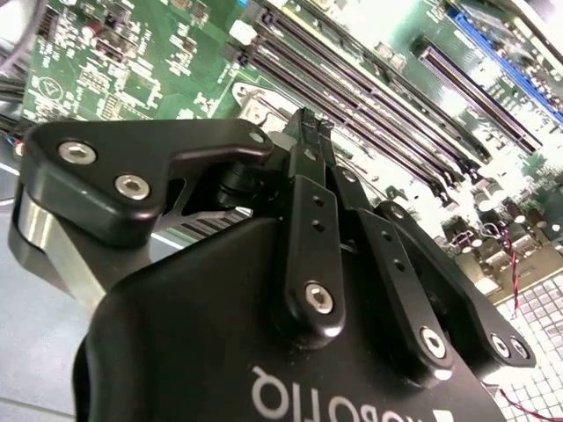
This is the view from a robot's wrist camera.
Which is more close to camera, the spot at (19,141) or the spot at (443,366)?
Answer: the spot at (443,366)
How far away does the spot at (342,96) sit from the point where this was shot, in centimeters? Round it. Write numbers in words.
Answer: eighteen centimetres
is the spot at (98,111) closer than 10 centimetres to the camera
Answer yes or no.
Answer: no
